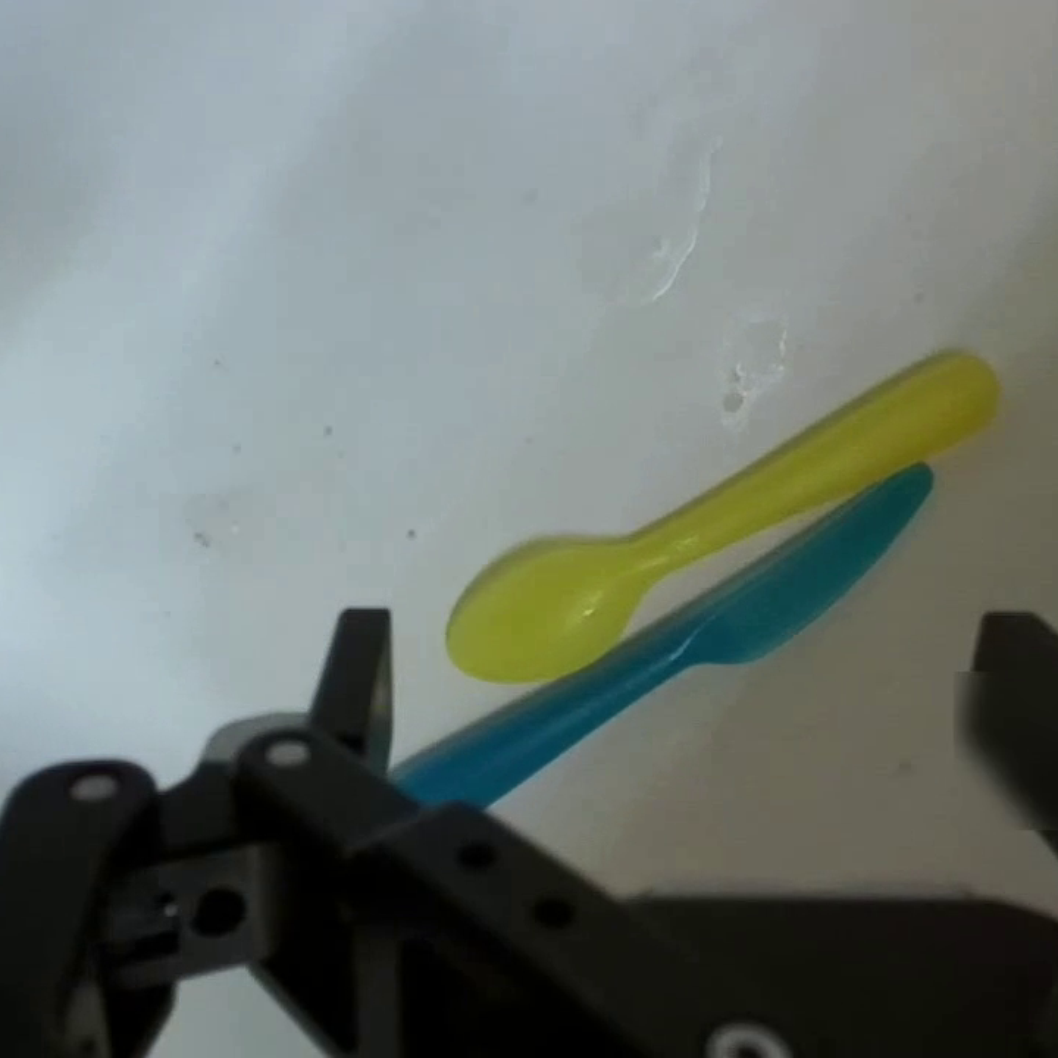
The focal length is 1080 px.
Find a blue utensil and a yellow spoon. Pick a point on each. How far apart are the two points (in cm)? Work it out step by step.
Blue utensil: pixel (754, 612), depth ≈ 29.3 cm
Yellow spoon: pixel (545, 607), depth ≈ 28.3 cm
Gap across the image ≈ 5.7 cm
Depth gap = 29.3 - 28.3 = 1.0 cm
Straight-line distance = √(gap across the image² + depth gap²) = √(5.7² + 1.0²) = 5.8 cm
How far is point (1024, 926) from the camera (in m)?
0.09
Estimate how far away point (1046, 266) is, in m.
0.28
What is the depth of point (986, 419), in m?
0.29
